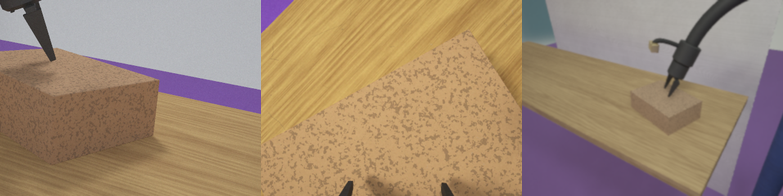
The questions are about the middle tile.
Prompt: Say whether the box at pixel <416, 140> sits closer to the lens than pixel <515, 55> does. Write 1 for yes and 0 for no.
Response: 1

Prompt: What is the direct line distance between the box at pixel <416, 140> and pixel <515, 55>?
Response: approximately 16.3 centimetres

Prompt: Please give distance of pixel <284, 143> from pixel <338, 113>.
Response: approximately 4.9 centimetres

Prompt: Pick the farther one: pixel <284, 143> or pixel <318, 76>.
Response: pixel <318, 76>

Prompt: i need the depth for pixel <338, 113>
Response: approximately 15.7 centimetres

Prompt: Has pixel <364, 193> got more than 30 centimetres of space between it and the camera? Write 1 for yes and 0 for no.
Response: 0

